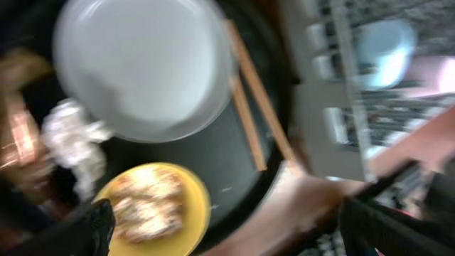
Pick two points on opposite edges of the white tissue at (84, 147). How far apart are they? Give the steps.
Real span ≈ 8.4 cm
Edges: (56, 106), (103, 176)
Apparent span = √((103 − 56)² + (176 − 106)²) = 84 px
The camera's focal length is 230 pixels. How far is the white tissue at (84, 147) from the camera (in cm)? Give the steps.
Depth = focal length × real span / apparent span = 230 × 8.4 / 84 = 23.0 cm
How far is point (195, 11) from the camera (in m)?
0.281
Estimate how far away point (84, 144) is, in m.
0.228
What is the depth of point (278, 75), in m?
0.345
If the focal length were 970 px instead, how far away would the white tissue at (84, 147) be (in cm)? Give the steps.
Depth = focal length × real span / apparent span = 970 × 8.4 / 84 = 97.0 cm
